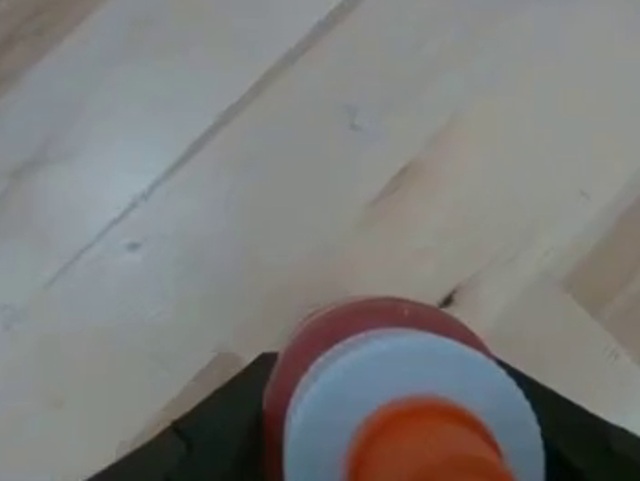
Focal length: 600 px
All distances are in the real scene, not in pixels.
<question>how far away is the spot at (468, 368) from the spot at (241, 204)
Roughly is fine.</question>
<answer>roughly 4 in</answer>
<question>how far away is the spot at (580, 375) from the spot at (441, 206)
Roughly is fine.</question>
<answer>roughly 2 in</answer>
<question>how far away is the spot at (413, 338) from the spot at (631, 204)
Roughly is fine.</question>
<answer>roughly 5 in</answer>
<question>Depth of the spot at (413, 338) from the viewer? Roughly is fine.</question>
<answer>roughly 2 in</answer>
<question>How far does the camera sit from the spot at (241, 204)? Roughly is fine.</question>
<answer>roughly 6 in</answer>
<question>Depth check: which is nearer the camera, the spot at (468, 368) or the spot at (569, 252)?</question>
<answer>the spot at (468, 368)</answer>
